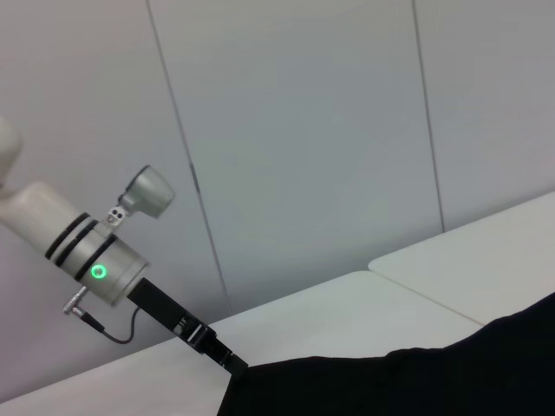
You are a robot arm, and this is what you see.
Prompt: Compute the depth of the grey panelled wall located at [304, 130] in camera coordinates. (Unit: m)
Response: 0.811 metres

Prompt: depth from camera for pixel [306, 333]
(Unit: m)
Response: 0.669 metres

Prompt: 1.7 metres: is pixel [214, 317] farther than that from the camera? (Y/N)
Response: N

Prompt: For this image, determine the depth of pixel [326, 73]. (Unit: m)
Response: 0.800 metres

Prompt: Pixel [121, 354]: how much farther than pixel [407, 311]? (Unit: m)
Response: 0.126 metres

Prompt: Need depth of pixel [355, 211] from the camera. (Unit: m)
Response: 0.872 metres

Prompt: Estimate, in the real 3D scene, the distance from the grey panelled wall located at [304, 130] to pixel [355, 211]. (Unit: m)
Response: 0.163 metres

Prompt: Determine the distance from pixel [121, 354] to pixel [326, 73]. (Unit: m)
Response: 0.524 metres

